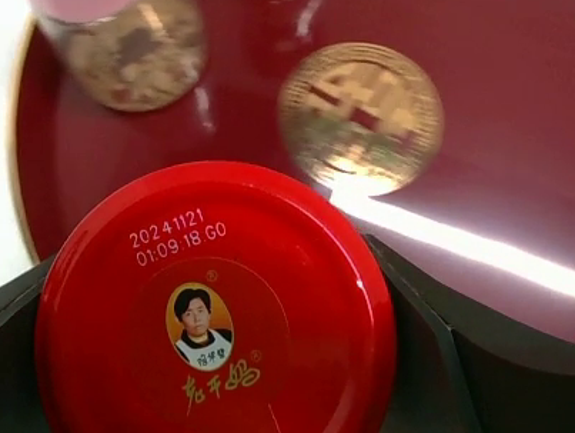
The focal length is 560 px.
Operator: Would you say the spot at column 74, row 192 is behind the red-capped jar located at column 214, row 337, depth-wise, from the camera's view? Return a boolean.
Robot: True
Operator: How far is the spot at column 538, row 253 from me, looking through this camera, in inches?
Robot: 9.7 inches
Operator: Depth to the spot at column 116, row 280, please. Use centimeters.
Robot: 9.4 centimeters
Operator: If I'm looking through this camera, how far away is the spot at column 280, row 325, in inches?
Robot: 3.7 inches
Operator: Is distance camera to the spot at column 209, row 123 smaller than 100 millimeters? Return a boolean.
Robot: False
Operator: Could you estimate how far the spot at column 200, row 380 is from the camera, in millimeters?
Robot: 93 millimeters
